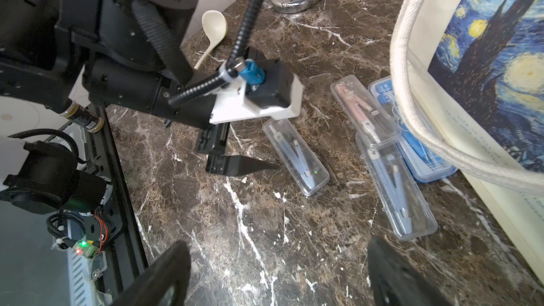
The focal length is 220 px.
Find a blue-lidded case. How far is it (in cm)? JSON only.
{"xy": [429, 168], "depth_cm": 26.8}
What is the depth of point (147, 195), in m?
0.398
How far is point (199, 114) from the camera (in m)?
0.217
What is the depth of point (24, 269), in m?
0.398
